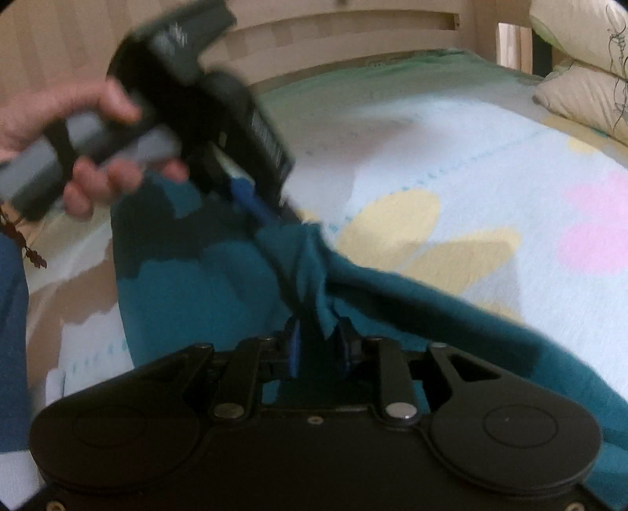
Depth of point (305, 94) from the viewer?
58.3 cm

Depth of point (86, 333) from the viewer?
21.4 cm

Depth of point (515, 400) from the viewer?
5.2 cm

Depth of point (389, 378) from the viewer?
7.0 cm

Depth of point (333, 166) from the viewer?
32.3 cm

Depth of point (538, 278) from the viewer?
16.6 cm

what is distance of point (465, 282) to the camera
18.2 cm

